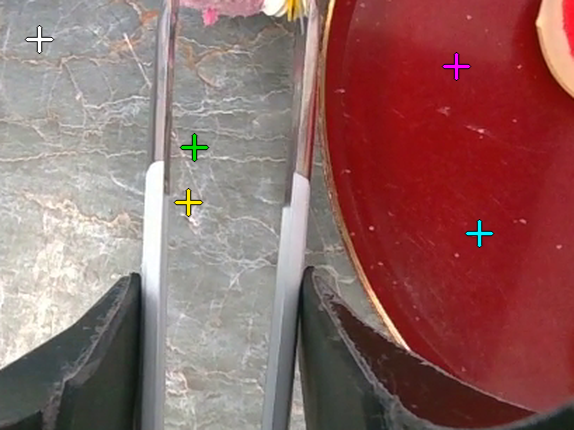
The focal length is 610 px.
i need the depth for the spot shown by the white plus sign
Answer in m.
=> 0.239
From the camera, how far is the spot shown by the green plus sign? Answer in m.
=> 0.240
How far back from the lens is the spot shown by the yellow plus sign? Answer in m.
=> 0.240
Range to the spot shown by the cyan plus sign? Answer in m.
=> 0.240
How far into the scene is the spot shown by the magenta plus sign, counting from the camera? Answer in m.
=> 0.240
